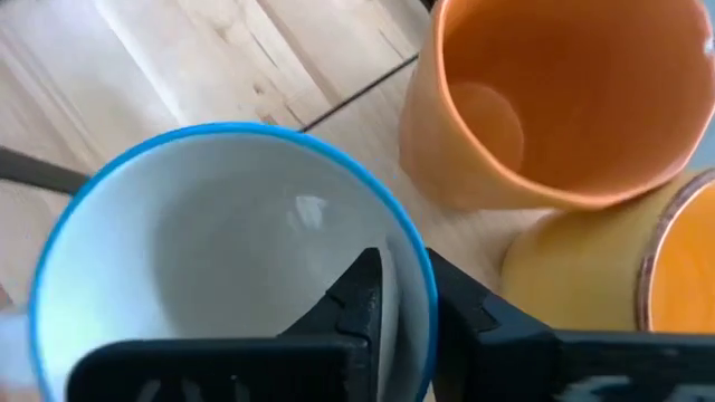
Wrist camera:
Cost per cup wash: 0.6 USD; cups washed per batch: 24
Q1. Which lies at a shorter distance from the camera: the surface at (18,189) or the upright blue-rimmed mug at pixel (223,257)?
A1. upright blue-rimmed mug at pixel (223,257)

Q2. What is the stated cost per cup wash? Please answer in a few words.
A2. 0.6 USD

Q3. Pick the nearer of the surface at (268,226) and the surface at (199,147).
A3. surface at (199,147)

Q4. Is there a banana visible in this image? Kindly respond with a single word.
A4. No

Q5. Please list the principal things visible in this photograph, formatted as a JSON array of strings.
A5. ["white cup with a blue rim", "orange cup", "yellow cup with a brown rim", "black gripper fingers", "light wooden surface"]

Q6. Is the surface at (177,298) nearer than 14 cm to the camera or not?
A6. Yep.

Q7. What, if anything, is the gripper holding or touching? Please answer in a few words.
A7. The wall of the blue-rimmed cup

